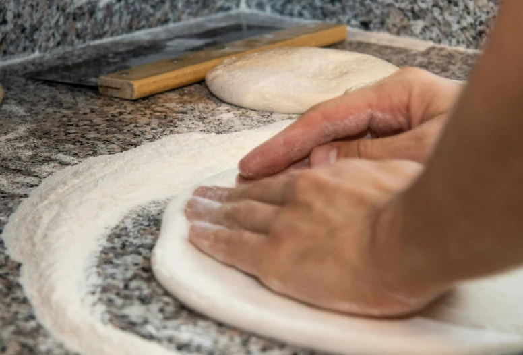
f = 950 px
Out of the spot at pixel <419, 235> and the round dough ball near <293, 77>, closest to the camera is the spot at pixel <419, 235>.
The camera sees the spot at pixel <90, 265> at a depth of 56 centimeters.
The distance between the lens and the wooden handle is 95 centimeters.
